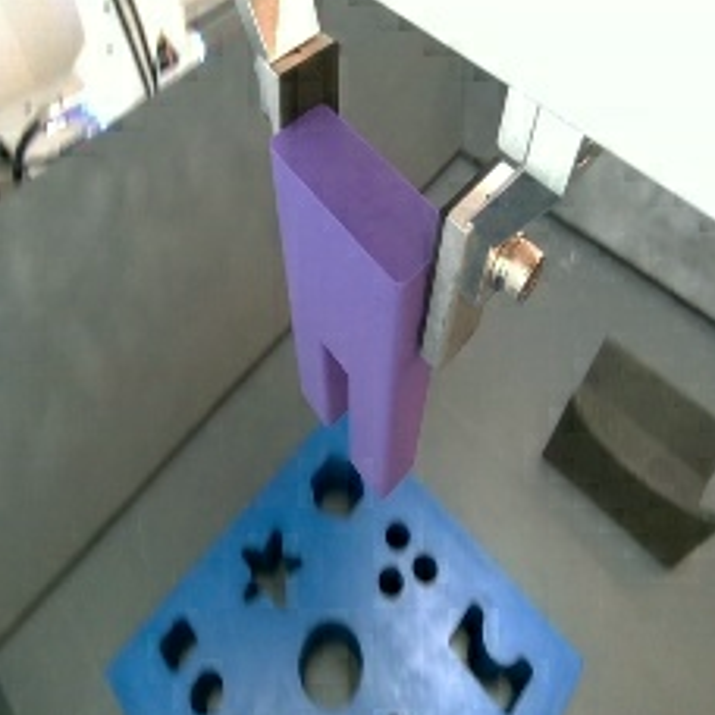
Q1. Estimate how far from the lens point <337, 697> is.
a. 173 mm
b. 358 mm
A1. b

Q2. Checking: how far is point <333, 86> from my camera right now?
a. 155 mm
b. 321 mm
c. 75 mm
A2. a

Q3. What is the distance between the camera and point <553, 214>?
a. 328 mm
b. 601 mm
c. 1104 mm
A3. b

Q4. So how far away from us is point <550, 377> in this picture?
a. 706 mm
b. 1008 mm
c. 495 mm
d. 1437 mm
A4. c

Q5. Tell me the distance from the camera to point <139, 333>.
a. 211 mm
b. 52 mm
c. 105 mm
d. 424 mm
A5. d

Q6. Depth to point <158, 155>, please.
a. 430 mm
b. 240 mm
A6. a

